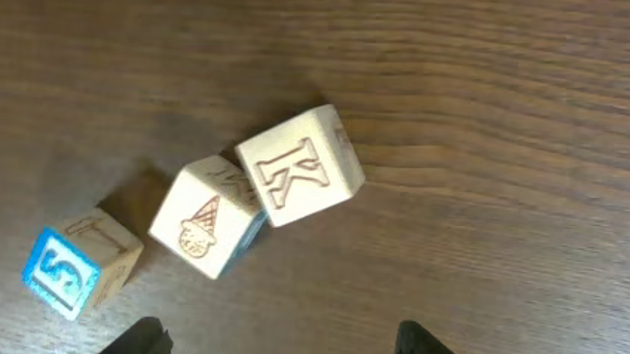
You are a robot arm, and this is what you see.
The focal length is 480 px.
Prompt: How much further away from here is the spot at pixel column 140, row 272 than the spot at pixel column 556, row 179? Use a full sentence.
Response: The spot at pixel column 140, row 272 is farther from the camera than the spot at pixel column 556, row 179 by 0.043 m.

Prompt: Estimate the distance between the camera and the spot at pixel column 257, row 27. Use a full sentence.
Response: The range from the camera to the spot at pixel column 257, row 27 is 0.177 m.

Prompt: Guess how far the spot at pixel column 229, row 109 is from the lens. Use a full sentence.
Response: The range from the camera to the spot at pixel column 229, row 109 is 0.186 m.

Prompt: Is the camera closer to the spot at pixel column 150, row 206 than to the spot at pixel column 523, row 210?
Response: Nope.

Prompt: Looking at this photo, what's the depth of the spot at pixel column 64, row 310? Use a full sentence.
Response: The spot at pixel column 64, row 310 appears at a camera distance of 0.185 m.

